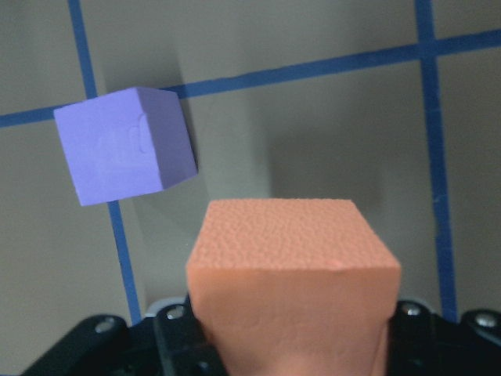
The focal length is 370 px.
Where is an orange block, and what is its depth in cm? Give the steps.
Pixel: (293, 278)
Edges: (189, 287), (398, 287)
Span in pixels = 398 − 189 = 209 px
Actual span ≈ 5.7 cm
Depth = focal length × actual span ÷ span in pixels = 370 × 5.7 ÷ 209 = 10.1 cm
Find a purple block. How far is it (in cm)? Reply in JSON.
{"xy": [126, 139], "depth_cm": 21.3}
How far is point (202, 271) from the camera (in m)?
0.10
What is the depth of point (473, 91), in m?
0.23
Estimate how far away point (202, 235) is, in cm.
11.5
